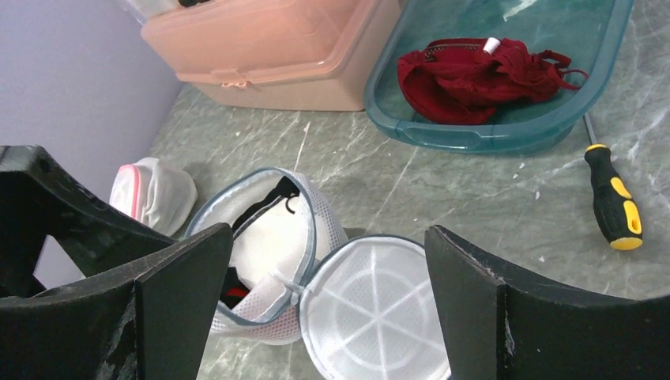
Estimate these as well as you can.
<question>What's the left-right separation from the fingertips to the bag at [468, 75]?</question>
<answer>Something like 15.0cm right.</answer>
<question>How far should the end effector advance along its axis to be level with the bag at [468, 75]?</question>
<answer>The bag at [468, 75] is 26.7cm ahead.</answer>
